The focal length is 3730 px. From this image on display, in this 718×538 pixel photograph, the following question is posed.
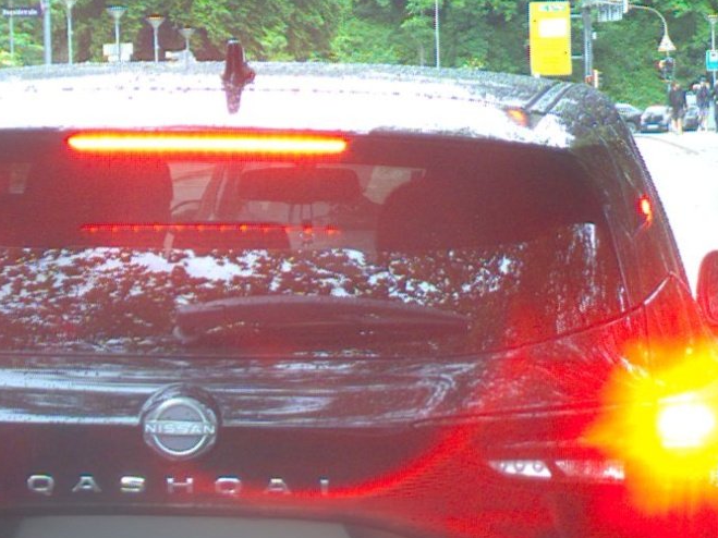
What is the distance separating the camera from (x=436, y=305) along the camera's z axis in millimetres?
5104

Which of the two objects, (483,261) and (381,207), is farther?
(483,261)

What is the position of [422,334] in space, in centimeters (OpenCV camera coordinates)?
(9, 9, 525)

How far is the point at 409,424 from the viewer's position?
5148 mm

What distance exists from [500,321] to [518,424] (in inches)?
5.6

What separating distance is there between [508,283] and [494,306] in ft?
0.59

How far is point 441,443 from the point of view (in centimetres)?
513

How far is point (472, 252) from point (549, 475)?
329 millimetres

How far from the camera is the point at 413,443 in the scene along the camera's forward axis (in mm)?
5131

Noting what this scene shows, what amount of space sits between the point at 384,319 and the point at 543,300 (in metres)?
0.25

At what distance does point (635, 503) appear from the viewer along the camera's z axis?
5.12 m

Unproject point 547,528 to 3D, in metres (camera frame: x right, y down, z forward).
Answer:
(0.26, 0.35, 5.13)

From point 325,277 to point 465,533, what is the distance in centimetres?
39

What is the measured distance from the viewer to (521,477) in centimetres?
511

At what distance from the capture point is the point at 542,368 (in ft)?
17.3

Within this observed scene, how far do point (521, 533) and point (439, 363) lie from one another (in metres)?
0.26

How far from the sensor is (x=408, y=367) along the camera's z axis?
5168 mm

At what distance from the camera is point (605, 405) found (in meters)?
5.18

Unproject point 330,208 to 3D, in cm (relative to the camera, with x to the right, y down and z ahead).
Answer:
(-4, -8, 515)

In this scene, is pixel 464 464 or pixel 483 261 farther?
pixel 483 261
